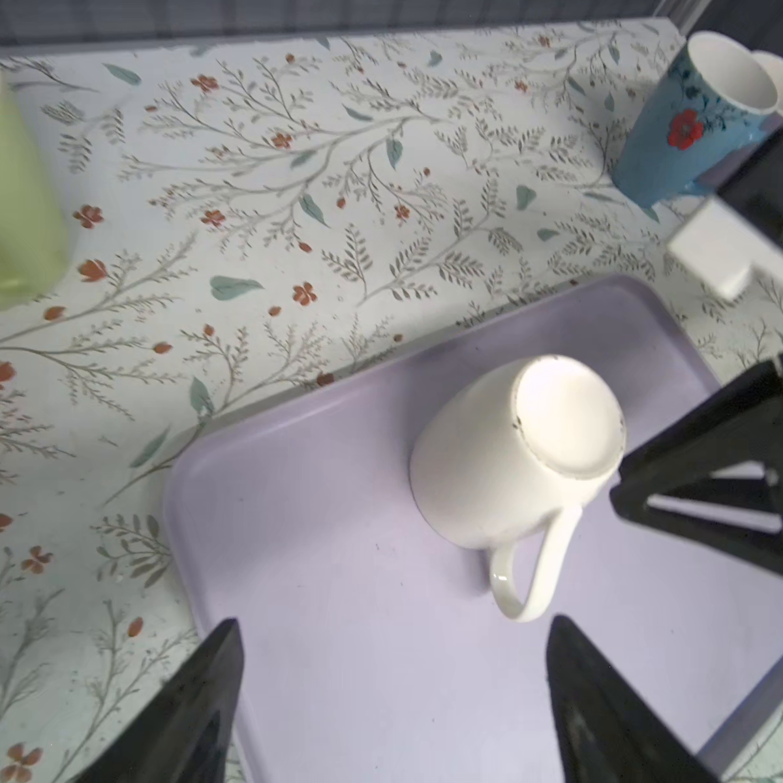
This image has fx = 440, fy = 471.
Input: After mirroring the image left-to-right, which would appear higher, the blue ceramic mug @ 708,107 or the glossy white ceramic mug @ 517,452?
Output: The blue ceramic mug
Input: Pushing the glossy white ceramic mug @ 517,452 over toward the blue ceramic mug @ 708,107: left or right, camera view?
Output: Right
Input: If the glossy white ceramic mug @ 517,452 were stacked directly on top of the blue ceramic mug @ 708,107, which way would the glossy white ceramic mug @ 517,452 have to shift sideways in the image: right or left?
Output: Right
Input: If the camera focused exactly on the glossy white ceramic mug @ 517,452, would the blue ceramic mug @ 708,107 be blurred because it lies in front of the focus or behind the focus?
Output: Behind the focus
Input: If the picture were mirrored top-to-bottom, would the blue ceramic mug @ 708,107 then sit nearer the top edge than the glossy white ceramic mug @ 517,452?
Output: No
